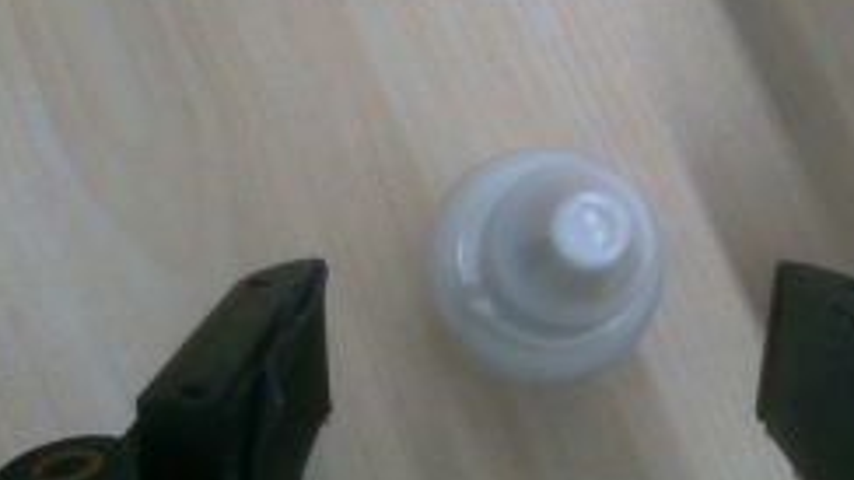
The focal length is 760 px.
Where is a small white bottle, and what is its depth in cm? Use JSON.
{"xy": [544, 247], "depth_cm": 14.3}
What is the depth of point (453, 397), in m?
0.143
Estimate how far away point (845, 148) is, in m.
0.148
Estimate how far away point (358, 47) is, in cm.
14.8
